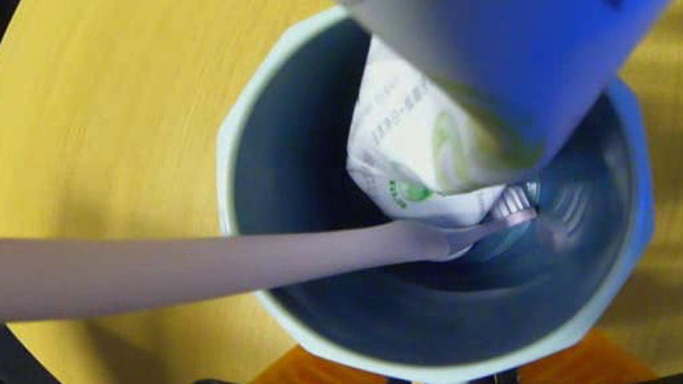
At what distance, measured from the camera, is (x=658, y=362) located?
0.147 metres

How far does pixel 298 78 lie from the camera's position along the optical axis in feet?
0.315

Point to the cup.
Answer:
(377,311)

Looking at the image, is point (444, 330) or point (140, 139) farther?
point (140, 139)

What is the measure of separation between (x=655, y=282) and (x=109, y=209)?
33.0 cm

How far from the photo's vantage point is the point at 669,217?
14.9 centimetres

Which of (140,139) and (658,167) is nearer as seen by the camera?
(658,167)

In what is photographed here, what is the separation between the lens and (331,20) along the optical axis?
0.084m

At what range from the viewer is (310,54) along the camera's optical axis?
9.2 cm

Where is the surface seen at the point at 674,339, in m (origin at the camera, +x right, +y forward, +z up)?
(0.145, 0.145, -0.092)

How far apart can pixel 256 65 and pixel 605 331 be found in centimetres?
23.9

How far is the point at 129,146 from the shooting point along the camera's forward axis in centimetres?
26.9

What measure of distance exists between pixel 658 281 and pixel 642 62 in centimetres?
11.9

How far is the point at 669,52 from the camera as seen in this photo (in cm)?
14.6

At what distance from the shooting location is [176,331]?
25.1 cm

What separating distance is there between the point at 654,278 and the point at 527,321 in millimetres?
116

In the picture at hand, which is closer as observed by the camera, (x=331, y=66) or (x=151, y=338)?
(x=331, y=66)

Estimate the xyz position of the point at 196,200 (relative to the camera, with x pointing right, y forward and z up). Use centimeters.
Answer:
(-8.6, 24.3, -0.9)
